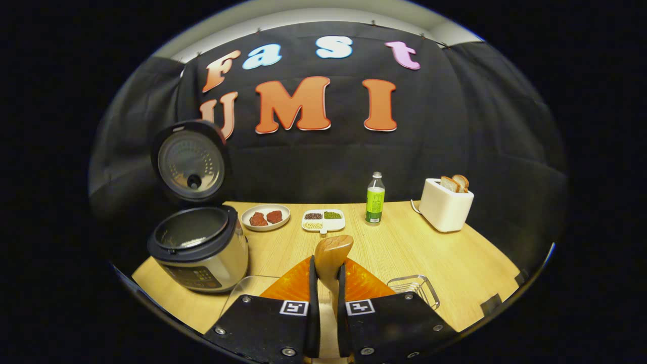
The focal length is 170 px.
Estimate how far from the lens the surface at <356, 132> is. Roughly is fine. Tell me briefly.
The depth is 699 mm.
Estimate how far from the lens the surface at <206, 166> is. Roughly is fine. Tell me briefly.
The depth is 319 mm.
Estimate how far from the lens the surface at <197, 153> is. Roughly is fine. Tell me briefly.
The depth is 291 mm.
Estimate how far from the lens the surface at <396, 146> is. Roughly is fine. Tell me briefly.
The depth is 709 mm.
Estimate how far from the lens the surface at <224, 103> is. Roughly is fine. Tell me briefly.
The depth is 660 mm.
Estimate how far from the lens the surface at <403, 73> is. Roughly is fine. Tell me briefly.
The depth is 569 mm.
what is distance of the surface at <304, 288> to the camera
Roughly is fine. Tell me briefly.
84 mm, roughly.
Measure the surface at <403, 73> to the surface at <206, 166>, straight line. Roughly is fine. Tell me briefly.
About 973 mm.
